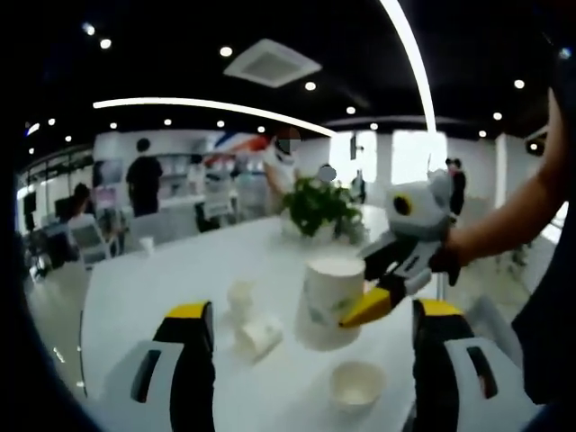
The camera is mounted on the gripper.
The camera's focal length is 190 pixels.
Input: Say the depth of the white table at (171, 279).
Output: Around 0.62 meters.
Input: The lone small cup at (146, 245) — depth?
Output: It's roughly 0.76 meters from the lens.
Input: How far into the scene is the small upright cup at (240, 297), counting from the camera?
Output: 0.47 meters from the camera.
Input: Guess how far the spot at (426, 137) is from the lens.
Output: It's roughly 4.80 meters from the lens.
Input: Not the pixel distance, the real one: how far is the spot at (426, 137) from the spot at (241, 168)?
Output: About 6.54 meters.
